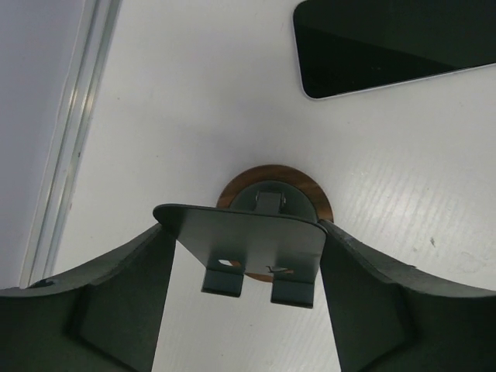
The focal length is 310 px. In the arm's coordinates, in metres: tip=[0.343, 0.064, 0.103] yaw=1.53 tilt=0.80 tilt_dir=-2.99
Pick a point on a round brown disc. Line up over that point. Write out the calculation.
Round brown disc: pixel (271, 172)
Going straight down, the gripper lands at: (246, 225)
Gap right in the image ≈ 0.001 m
Gap up in the image ≈ 0.023 m
Image right, in the arm's axes = (cos(yaw), sin(yaw)) = (cos(1.53), sin(1.53)) = (0.041, 0.999)
Image up, in the arm's axes = (-sin(yaw), cos(yaw)) = (-0.999, 0.041)
Move = gap right × image right + gap up × image up = 0.001 × (0.041, 0.999) + 0.023 × (-0.999, 0.041) = (-0.023, 0.002) m
New position = tip + move = (0.343, 0.064) + (-0.023, 0.002) = (0.320, 0.066) m
Distance to move = √((-0.023)² + 0.002²) = 0.023 m
Lined up to begin with (within 0.02 m)? 0.023 ≥ 0.02, so no
